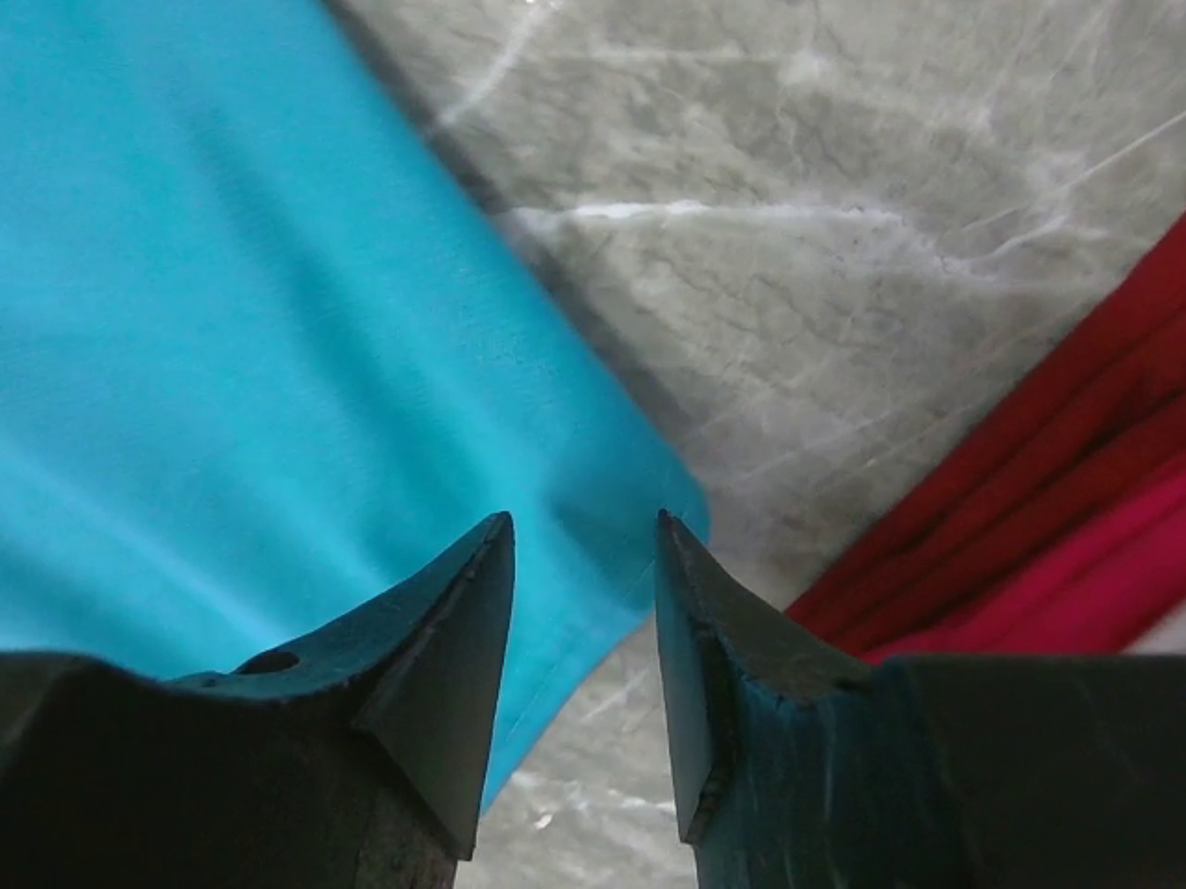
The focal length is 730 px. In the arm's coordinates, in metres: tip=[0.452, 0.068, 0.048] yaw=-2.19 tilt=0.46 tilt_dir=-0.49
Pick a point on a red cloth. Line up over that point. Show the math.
Red cloth: at (1085, 443)
Spot straight below the gripper: (594, 468)
Offset right in the picture ≈ 0.104 m
Offset up in the picture ≈ 0.015 m
Picture right, in the arm's axes = (cos(yaw), sin(yaw)) = (cos(-2.19), sin(-2.19)) = (-0.580, -0.814)
Picture up, in the arm's axes = (-sin(yaw), cos(yaw)) = (0.814, -0.580)
Move = offset right × picture right + offset up × picture up = 0.104 × (-0.580, -0.814) + 0.015 × (0.814, -0.580) = (-0.048, -0.093) m
Target = tip + move = (0.452, 0.068) + (-0.048, -0.093) = (0.404, -0.025) m
Length of the move = √((-0.048)² + (-0.093)²) = 0.105 m
Already lined up (within 0.02 m)? 0.105 ≥ 0.02, so no
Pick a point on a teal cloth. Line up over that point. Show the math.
Teal cloth: at (282, 362)
Spot straight below the gripper: (594, 468)
Offset right in the picture ≈ -0.075 m
Offset up in the picture ≈ 0.025 m
Picture right, in the arm's axes = (cos(yaw), sin(yaw)) = (cos(-2.19), sin(-2.19)) = (-0.580, -0.814)
Picture up, in the arm's axes = (-sin(yaw), cos(yaw)) = (0.814, -0.580)
Move = offset right × picture right + offset up × picture up = -0.075 × (-0.580, -0.814) + 0.025 × (0.814, -0.580) = (0.064, 0.047) m
Target = tip + move = (0.452, 0.068) + (0.064, 0.047) = (0.516, 0.115) m
Length of the move = √(0.064² + 0.047²) = 0.079 m
Already lined up (within 0.02 m)? 0.079 ≥ 0.02, so no
